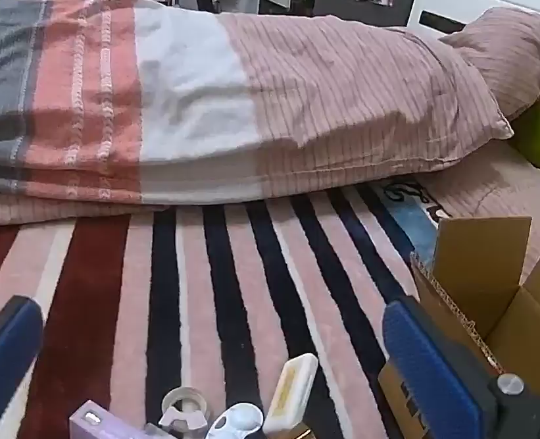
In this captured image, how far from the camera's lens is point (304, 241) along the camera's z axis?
0.563 meters

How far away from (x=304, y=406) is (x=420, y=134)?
1.509 ft

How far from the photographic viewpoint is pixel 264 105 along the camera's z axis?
0.563 metres

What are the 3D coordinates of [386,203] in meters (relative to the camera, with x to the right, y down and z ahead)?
(0.202, -0.025, 0.679)

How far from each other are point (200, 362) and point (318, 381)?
0.380 ft

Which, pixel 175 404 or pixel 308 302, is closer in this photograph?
pixel 175 404

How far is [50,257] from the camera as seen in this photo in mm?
440

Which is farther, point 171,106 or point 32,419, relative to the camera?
point 171,106

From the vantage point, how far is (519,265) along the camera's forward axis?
1.152ft

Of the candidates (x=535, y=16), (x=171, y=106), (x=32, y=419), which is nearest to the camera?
(x=32, y=419)

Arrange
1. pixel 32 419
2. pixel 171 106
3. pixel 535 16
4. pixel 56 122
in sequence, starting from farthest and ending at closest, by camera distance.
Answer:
1. pixel 535 16
2. pixel 171 106
3. pixel 56 122
4. pixel 32 419

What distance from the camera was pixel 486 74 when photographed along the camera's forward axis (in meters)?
0.603

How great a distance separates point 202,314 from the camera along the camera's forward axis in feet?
1.391

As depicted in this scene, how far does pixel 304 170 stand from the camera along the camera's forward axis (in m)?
0.584

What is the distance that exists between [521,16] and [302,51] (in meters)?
0.448

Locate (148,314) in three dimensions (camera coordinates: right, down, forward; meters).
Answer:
(-0.125, 0.103, 0.406)

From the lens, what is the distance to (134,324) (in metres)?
0.392

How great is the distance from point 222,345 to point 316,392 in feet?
0.342

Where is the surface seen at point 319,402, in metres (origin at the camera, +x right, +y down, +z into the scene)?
(0.051, 0.172, 0.353)

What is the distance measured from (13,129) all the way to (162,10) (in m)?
0.358

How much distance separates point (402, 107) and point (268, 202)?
0.260 metres

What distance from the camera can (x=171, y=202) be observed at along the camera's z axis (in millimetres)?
537

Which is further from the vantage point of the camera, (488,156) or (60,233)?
(488,156)
